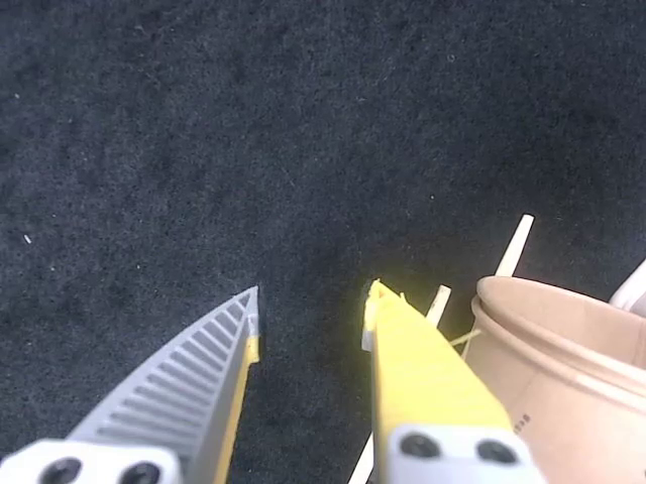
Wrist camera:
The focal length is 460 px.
**Question:** how far is pixel 634,448 from pixel 31,427 in real life
No need to be exact.
**Answer:** 18cm

**Question:** farther from camera: pixel 283,429 or pixel 438,352?
**Answer:** Pixel 283,429

**Question:** From the camera, how far is pixel 31,427? No need to be exact.
**Answer:** 17cm

**Question:** Tell me which of pixel 323,152 and pixel 634,448 sits nearer to the lens.
**Answer:** Pixel 634,448

**Question:** What's the z-distance of pixel 396,258 from the camera? No need to be exact.
**Answer:** 17cm

